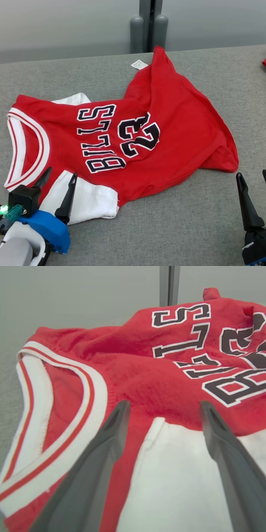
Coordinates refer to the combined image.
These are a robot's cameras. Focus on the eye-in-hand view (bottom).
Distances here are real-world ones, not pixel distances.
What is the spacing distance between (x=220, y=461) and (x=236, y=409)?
58 millimetres

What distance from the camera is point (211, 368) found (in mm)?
143

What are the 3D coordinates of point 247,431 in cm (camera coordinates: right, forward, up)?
(7.5, 10.8, -2.2)

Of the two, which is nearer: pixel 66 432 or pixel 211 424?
pixel 211 424

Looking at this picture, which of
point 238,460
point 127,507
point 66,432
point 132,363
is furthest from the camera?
point 132,363

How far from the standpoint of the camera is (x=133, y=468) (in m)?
0.113

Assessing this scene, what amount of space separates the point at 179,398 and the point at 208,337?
0.091m

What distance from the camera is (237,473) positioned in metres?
0.058

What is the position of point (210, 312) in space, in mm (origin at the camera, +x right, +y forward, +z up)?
(80, 174, 90)

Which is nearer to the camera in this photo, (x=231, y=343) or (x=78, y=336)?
(x=231, y=343)

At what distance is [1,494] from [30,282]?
536 millimetres

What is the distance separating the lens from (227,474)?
0.063 meters

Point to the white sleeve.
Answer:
(185,478)

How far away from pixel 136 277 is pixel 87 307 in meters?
0.163

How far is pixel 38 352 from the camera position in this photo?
0.660ft

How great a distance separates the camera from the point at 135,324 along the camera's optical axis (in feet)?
0.563

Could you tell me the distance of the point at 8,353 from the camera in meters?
0.247

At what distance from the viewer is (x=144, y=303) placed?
559mm
